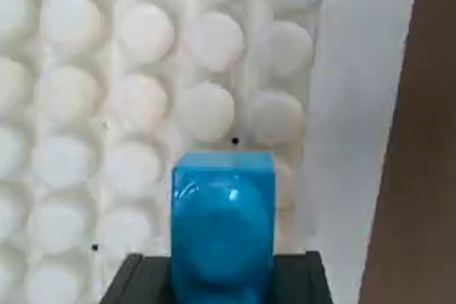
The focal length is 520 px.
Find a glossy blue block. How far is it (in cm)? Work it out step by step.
Location: (223, 192)
Endpoints: (174, 290), (264, 291)
Size in pixels = √((264 − 174)² + (291 − 290)²) = 90 px
Real size ≈ 2.3 cm
Distance = focal length × real size / size in pixels = 520 × 2.3 / 90 = 13.3 cm
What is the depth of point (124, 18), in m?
0.226
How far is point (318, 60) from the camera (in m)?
0.257
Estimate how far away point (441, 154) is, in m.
0.275
